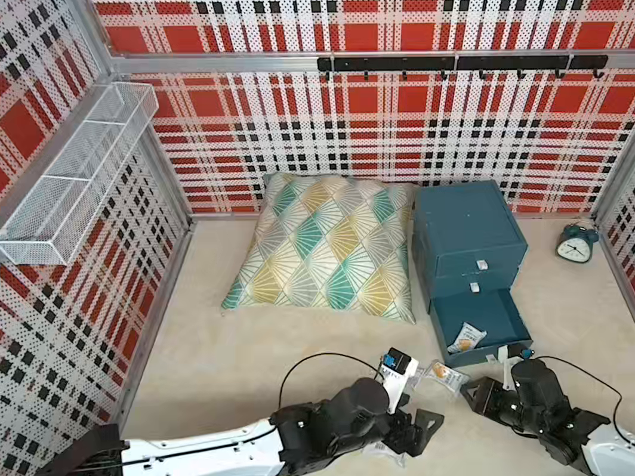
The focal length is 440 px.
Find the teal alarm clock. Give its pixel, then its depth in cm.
(576, 243), 109.8 cm
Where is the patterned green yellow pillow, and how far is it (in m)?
(324, 243), 0.962 m
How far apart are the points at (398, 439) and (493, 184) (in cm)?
59.9
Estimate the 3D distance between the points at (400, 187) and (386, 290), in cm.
32.1
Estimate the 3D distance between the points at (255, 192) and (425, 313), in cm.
60.1
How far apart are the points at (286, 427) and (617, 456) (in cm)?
43.2
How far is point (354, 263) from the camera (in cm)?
94.8
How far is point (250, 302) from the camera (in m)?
0.949
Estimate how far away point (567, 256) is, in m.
1.115
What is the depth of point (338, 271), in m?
0.939
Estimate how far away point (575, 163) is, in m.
1.160
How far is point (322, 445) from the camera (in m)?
0.597
